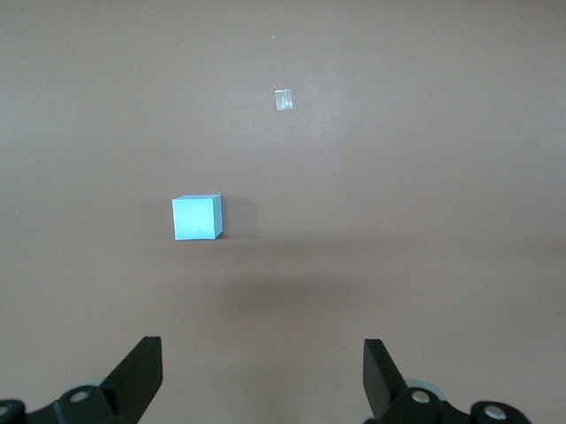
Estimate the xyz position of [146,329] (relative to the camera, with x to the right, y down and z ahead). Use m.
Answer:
(-0.242, 0.198, 0.591)

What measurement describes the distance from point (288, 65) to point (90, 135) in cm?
33.1

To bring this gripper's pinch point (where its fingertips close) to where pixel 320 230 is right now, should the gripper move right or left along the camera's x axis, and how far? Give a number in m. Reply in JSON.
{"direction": "right", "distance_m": 0.067}

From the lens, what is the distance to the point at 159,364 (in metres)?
0.155

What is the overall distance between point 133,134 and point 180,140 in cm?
7.5

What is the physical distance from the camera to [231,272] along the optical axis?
573mm

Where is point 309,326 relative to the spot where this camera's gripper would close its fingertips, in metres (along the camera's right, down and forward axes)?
(0.050, 0.127, 0.420)

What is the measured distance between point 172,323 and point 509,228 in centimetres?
58.5

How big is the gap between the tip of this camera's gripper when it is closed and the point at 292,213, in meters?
0.397

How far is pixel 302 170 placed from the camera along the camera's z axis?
1.783 ft

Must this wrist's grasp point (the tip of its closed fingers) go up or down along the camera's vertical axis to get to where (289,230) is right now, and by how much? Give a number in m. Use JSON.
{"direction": "up", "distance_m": 0.038}

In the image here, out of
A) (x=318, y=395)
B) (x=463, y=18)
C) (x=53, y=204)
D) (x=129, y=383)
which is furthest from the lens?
(x=318, y=395)

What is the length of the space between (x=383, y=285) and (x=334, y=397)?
22.4 cm

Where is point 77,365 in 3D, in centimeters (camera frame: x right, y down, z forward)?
(-37.2, 26.7, 60.6)

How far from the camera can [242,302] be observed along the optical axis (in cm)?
58.1

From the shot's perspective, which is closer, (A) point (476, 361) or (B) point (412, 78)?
(B) point (412, 78)

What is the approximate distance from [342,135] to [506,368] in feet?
1.617

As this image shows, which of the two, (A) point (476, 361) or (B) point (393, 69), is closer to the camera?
(B) point (393, 69)

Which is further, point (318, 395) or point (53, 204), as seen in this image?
point (318, 395)

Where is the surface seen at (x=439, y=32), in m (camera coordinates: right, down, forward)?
(0.228, -0.273, 0.505)

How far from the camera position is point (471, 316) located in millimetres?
577

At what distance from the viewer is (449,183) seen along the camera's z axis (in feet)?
1.777

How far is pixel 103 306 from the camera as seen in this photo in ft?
1.925

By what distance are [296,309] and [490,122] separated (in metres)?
0.429

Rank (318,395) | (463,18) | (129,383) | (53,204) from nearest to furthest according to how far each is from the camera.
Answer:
1. (129,383)
2. (463,18)
3. (53,204)
4. (318,395)

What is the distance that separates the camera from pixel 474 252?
0.559 meters

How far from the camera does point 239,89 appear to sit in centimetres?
52.5
